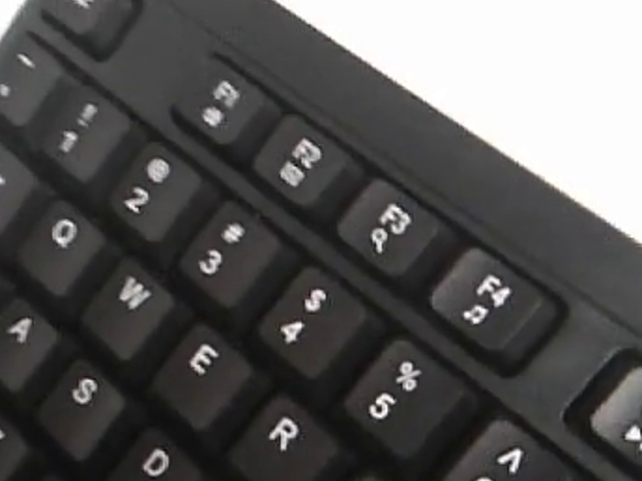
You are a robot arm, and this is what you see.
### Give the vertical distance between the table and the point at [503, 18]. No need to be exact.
0 in.

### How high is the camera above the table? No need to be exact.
6 in.

